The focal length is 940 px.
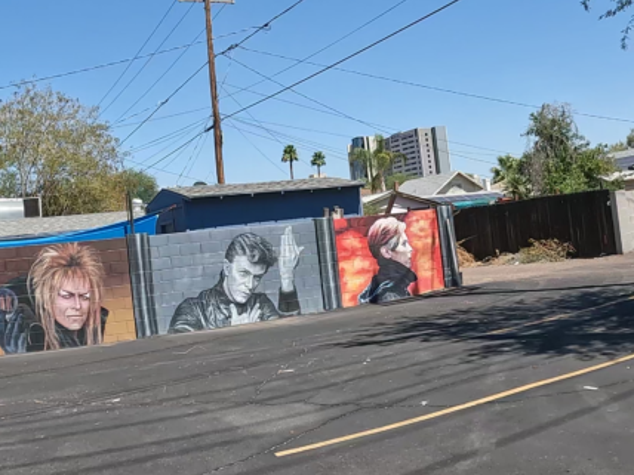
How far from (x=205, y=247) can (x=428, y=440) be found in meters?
10.9

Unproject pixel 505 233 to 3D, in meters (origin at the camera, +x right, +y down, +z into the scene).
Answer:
(6.40, -0.18, 32.05)

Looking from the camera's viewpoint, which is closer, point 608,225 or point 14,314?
point 14,314

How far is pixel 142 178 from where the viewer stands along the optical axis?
76056 millimetres

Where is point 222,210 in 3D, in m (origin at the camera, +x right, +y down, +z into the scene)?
(-3.01, -0.87, 29.95)

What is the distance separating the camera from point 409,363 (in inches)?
427

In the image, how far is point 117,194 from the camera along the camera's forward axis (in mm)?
47992

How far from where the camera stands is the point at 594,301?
15.7m

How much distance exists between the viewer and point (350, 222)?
1969cm

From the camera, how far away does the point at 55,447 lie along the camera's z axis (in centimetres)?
796

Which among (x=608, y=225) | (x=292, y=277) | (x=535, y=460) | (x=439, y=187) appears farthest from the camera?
(x=439, y=187)

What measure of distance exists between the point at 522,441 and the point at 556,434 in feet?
1.06

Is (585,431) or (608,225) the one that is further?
(608,225)

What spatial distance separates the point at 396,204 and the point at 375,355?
3113 centimetres

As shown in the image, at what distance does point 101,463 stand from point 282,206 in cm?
2369

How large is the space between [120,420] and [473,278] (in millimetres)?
16557

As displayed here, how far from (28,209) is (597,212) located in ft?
65.3

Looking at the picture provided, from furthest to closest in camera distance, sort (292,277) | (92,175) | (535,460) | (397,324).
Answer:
(92,175), (292,277), (397,324), (535,460)

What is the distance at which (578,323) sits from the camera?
13027 millimetres

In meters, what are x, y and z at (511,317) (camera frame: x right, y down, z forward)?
(2.95, 1.20, 14.42)

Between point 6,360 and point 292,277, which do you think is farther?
point 292,277

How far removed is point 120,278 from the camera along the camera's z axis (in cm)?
1680

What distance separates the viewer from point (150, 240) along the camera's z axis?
17227 millimetres
